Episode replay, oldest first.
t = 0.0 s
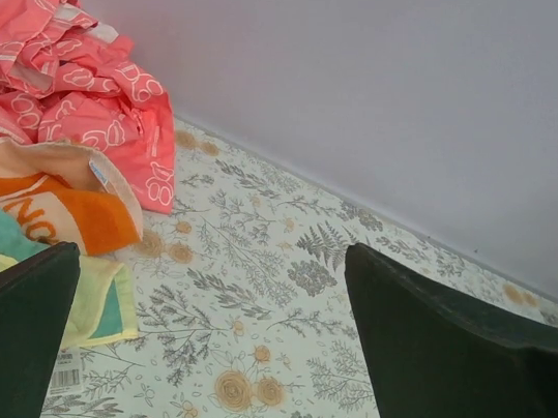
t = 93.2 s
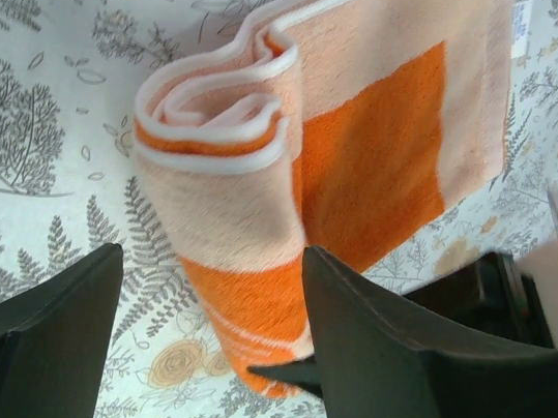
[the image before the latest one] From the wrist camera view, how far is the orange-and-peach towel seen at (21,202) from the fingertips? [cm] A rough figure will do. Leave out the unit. 31
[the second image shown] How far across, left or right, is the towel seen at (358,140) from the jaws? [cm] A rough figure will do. 8 right
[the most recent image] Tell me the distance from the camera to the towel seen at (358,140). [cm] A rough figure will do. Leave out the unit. 24
